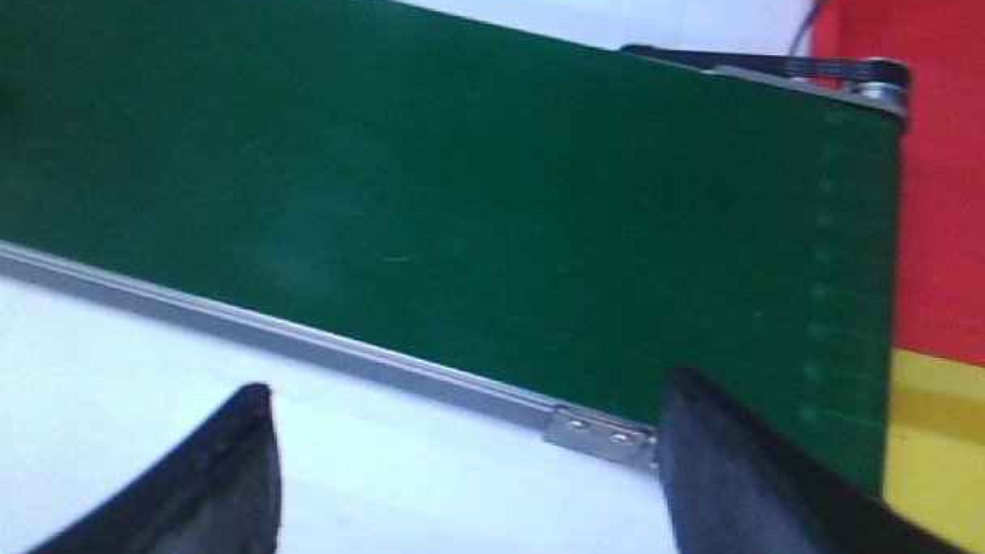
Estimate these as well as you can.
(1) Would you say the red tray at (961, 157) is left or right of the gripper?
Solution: Right.
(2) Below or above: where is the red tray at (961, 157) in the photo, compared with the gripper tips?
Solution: Above.
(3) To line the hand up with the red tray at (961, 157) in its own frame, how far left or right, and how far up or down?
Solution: Right 240mm, then down 39mm.
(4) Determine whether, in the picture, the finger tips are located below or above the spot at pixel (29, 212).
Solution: Below.
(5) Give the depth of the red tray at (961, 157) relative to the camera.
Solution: 394mm.
